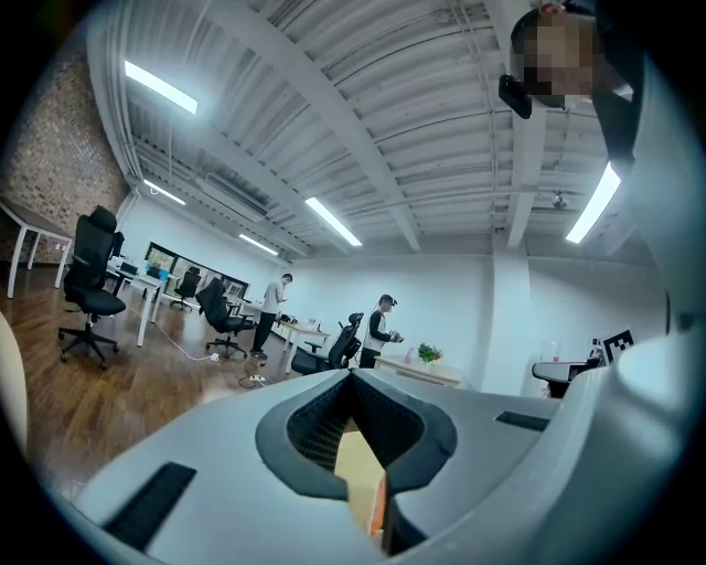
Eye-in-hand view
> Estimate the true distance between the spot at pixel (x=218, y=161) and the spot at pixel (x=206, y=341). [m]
About 3.071 m apart.
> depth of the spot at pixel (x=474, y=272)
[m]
That's 2.328 m.
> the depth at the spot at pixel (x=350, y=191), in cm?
240.1 cm from the camera.
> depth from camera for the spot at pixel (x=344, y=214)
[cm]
I'd estimate 300.2 cm.
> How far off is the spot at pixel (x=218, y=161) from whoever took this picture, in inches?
The camera is 81.4 in from the spot at pixel (x=218, y=161).
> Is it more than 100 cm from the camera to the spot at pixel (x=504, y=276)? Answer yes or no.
yes
